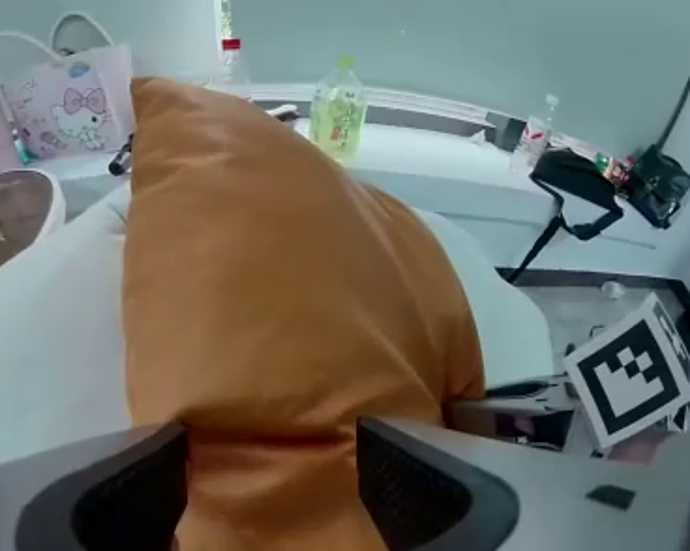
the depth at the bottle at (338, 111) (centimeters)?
Roughly 49.5 cm.
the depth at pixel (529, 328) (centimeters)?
Roughly 54.5 cm.
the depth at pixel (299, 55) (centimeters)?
Roughly 54.0 cm.
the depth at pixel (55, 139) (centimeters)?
Roughly 40.0 cm.
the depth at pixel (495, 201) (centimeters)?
Roughly 70.3 cm.
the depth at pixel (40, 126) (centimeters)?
Roughly 35.8 cm.
